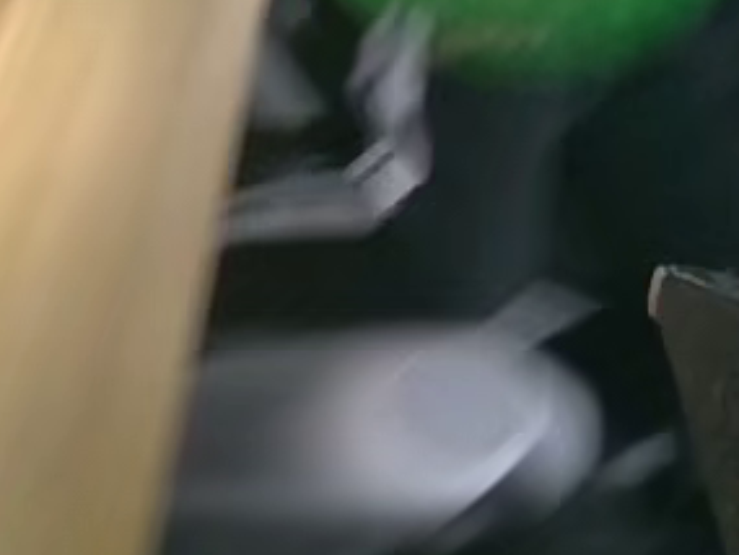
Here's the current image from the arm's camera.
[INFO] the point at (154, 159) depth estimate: 37 cm
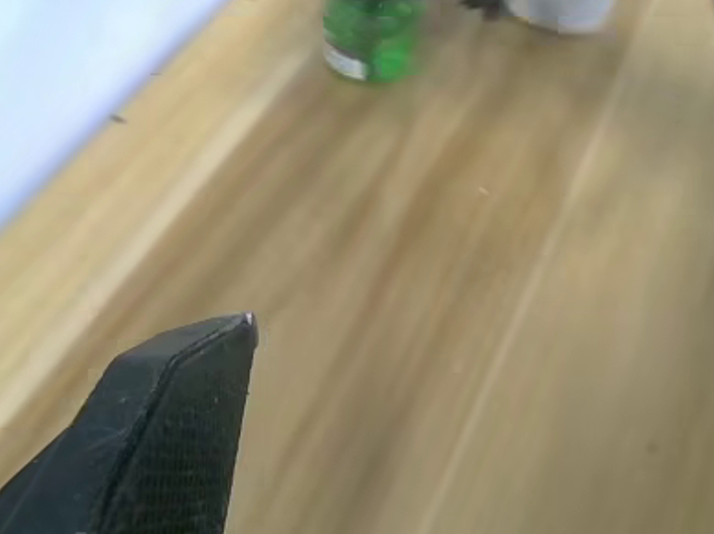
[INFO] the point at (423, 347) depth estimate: 27 cm
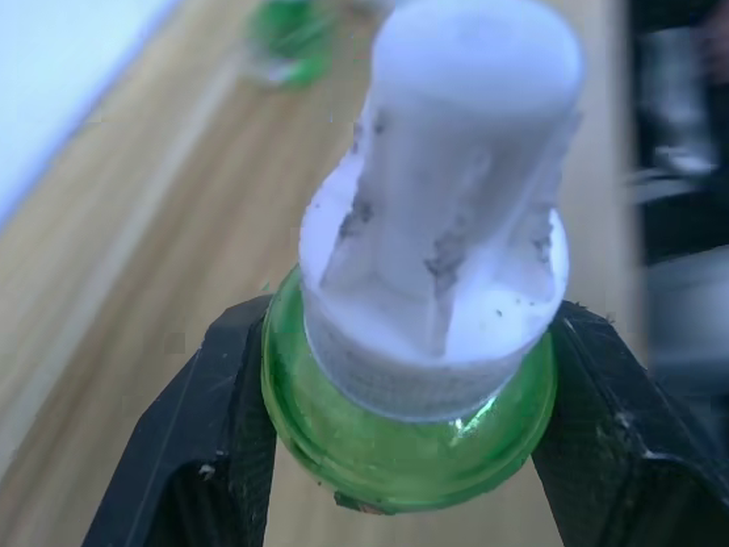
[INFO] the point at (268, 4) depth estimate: 25 cm
